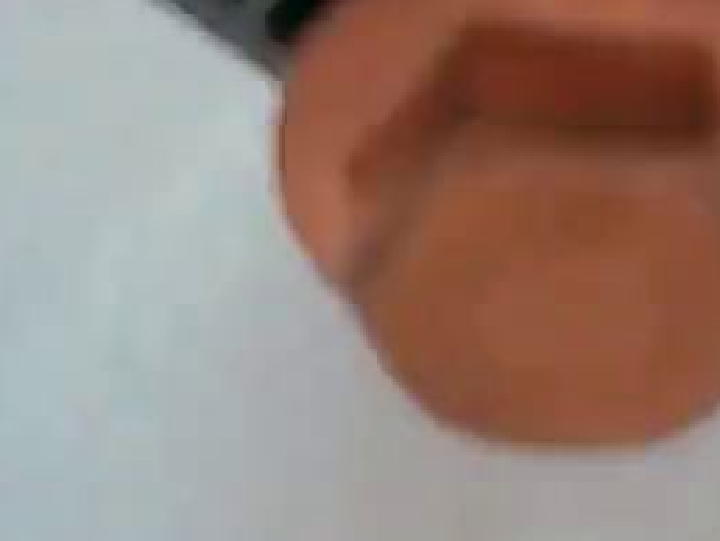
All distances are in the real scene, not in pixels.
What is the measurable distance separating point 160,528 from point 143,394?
0.020 m

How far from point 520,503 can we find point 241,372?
0.035 m

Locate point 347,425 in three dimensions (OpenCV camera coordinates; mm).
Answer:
(-1, 16, 131)

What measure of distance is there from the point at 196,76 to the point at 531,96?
0.048 meters

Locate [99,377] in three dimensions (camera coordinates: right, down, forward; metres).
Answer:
(-0.026, 0.011, 0.127)

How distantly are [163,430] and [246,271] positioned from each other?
23mm

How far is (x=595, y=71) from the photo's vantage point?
66mm

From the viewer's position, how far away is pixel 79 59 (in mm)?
106

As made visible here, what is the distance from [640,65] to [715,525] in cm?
8.7

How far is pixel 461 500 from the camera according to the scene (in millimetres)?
138

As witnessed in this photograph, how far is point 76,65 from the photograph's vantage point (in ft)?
0.350

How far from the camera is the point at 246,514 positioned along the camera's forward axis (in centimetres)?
13.9

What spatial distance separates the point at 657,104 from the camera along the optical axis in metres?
0.067

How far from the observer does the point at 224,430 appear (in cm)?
13.2

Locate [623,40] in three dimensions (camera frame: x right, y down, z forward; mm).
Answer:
(13, -11, 67)

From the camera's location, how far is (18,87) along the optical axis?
10.8 centimetres

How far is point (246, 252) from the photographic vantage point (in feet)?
0.387
